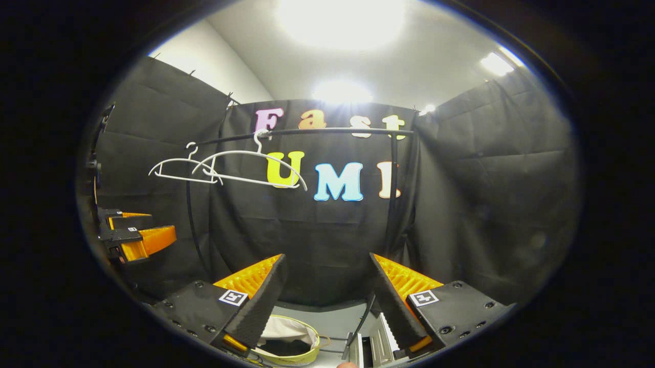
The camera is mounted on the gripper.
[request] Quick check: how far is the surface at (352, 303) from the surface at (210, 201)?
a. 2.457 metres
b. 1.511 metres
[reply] b
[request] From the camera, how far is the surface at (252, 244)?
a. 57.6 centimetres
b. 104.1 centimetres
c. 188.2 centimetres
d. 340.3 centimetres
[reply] b
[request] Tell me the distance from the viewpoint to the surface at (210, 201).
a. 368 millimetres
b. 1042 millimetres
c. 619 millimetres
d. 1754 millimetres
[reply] b
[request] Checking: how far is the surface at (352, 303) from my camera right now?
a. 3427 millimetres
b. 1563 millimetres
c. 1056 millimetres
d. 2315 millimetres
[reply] c
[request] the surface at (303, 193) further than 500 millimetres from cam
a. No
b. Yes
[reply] b
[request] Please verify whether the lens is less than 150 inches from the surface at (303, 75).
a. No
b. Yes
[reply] b
